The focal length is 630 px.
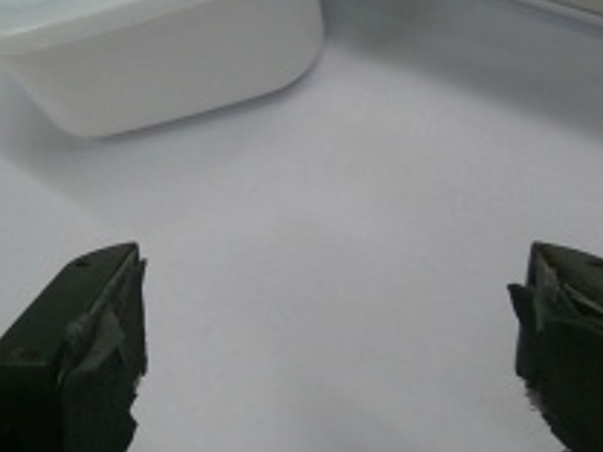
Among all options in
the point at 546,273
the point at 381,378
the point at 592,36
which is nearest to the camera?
the point at 546,273

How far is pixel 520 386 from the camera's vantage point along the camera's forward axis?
17.3cm

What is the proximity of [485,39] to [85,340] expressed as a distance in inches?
8.09

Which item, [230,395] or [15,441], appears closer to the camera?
[15,441]

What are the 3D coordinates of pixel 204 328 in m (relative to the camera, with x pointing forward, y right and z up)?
(0.203, -0.032, -0.034)

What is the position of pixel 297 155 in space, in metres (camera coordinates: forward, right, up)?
(0.231, -0.002, 0.026)

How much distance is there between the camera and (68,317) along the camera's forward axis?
0.08 m

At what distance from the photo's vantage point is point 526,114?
0.22 m

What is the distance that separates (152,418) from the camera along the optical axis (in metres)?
0.19

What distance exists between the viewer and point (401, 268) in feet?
0.65

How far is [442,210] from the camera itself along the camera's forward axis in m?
0.21

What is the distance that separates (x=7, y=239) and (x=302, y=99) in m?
0.13

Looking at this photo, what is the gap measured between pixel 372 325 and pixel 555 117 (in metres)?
0.09

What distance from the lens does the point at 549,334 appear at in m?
0.09

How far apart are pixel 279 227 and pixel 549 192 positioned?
0.09m

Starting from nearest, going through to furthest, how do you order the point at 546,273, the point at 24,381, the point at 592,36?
1. the point at 24,381
2. the point at 546,273
3. the point at 592,36

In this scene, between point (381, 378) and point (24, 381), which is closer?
point (24, 381)

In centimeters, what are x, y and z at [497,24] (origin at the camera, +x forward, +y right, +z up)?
(24.1, 7.3, 7.5)

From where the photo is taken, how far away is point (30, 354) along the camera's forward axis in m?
0.07

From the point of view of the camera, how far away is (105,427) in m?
0.08

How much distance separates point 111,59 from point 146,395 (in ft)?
0.37

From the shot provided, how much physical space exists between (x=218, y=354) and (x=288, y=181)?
6.7 cm

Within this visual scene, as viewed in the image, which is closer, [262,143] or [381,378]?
[381,378]
